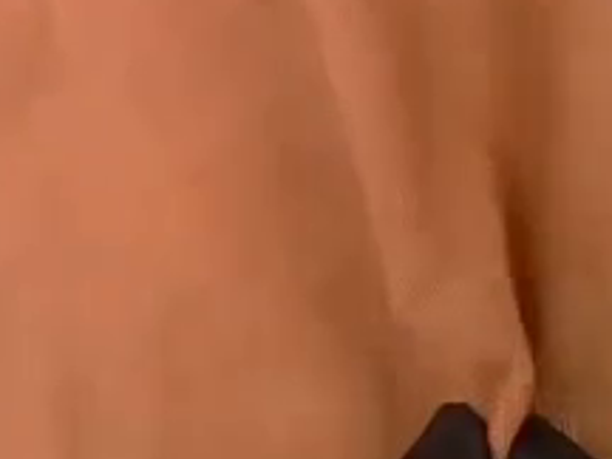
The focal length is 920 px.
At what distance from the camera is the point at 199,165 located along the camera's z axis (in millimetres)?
135

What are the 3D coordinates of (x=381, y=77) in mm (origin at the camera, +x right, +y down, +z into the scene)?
(11, -21, 128)

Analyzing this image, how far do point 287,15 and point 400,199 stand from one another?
0.103 ft

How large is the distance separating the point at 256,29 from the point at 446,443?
0.226ft

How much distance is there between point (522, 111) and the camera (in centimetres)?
12.1

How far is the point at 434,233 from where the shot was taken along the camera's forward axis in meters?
0.12

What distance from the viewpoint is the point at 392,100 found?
5.00 inches

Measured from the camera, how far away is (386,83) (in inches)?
5.02

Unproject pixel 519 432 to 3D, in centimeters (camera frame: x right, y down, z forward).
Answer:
(2.3, 2.2, 9.6)

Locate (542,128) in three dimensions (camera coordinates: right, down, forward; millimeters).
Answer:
(31, -13, 119)

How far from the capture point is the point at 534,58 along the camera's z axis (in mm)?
121

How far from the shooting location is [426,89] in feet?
0.41

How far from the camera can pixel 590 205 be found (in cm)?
11.5

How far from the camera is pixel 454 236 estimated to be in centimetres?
12.1
